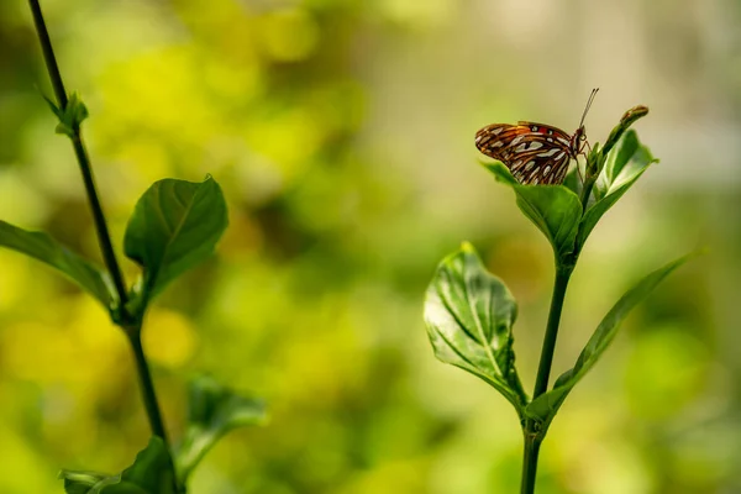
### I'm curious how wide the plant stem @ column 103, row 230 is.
0.2 in

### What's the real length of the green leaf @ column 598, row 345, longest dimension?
3.4 in

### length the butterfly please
1.7 in

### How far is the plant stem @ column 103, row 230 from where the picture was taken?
21.5 in

